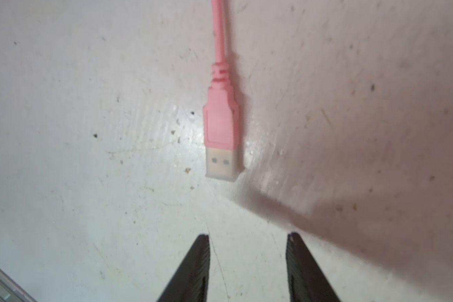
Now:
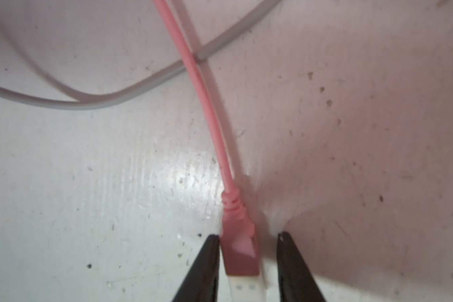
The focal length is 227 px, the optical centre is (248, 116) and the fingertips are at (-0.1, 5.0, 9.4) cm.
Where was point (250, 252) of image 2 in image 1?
[229, 123]
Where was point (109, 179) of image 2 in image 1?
[118, 50]
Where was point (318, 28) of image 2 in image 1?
out of view
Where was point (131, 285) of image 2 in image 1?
[128, 157]
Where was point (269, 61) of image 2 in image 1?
out of view
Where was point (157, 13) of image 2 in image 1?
out of view
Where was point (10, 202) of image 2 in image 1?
[35, 69]
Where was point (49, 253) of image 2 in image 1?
[64, 120]
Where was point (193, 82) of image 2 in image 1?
out of view
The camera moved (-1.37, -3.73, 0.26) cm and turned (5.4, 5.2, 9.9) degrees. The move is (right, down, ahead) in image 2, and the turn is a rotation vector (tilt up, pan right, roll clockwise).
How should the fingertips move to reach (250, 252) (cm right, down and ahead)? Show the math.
Same point in image 1: (229, 123)
Lens distortion: small
Corrected for the turn = (229, 123) rotated by (-5.4, -5.2, -9.9) degrees = (211, 150)
Parallax in y = 150 - 252 = -102 px
Pixels from centre = 150 - 116 = 34 px
Depth = (focal length * move down - pixels from centre * move ahead) / parallax = (227 * (-3.73) - 34 * 0.26) / (-102) = (-846.71 - 8.84) / (-102) = -855.55 / (-102) = 8.4 cm
Right of the camera ≈ 0.1 cm
Down from the camera ≈ 4.7 cm
Offset = (right, down, depth) - fingertips = (0.1, 4.7, 8.4) - (-0.1, 5.0, 9.4) = (0.2, -0.3, -1.0) cm
Is that point where the fingertips would close? yes
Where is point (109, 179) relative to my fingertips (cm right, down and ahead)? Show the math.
Same point in image 1: (118, 50)
Lens distortion: small, but non-square pixels can throw off triangulation
Depth ≈ 11.1 cm
Right of the camera ≈ -6.8 cm
Down from the camera ≈ 2.9 cm
Offset = (right, down, depth) - fingertips = (-6.8, 2.9, 11.1) - (-0.1, 5.0, 9.4) = (-6.7, -2.1, 1.7) cm
Is that point where the fingertips would close? no
